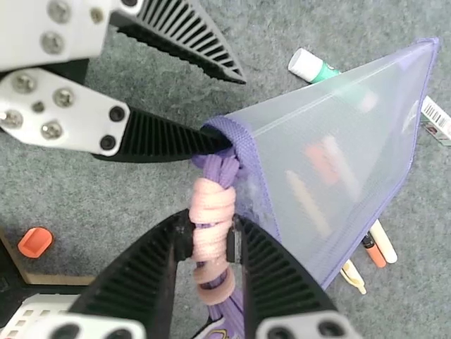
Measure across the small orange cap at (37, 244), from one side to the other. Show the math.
True size ~ 1.9 cm
Opposite edges: (25, 232), (44, 251)
Size in the image = sqrt((44 - 25)**2 + (251 - 232)**2) = 27 px
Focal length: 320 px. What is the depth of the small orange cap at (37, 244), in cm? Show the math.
Distance from the camera = focal length * true size / size in the image = 320 * 1.9 / 27 = 22.5 cm
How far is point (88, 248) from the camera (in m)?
0.246
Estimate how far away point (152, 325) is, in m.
0.079
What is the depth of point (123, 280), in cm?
8.6
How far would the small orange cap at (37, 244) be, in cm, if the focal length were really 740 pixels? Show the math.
Distance from the camera = focal length * true size / size in the image = 740 * 1.9 / 27 = 52.1 cm
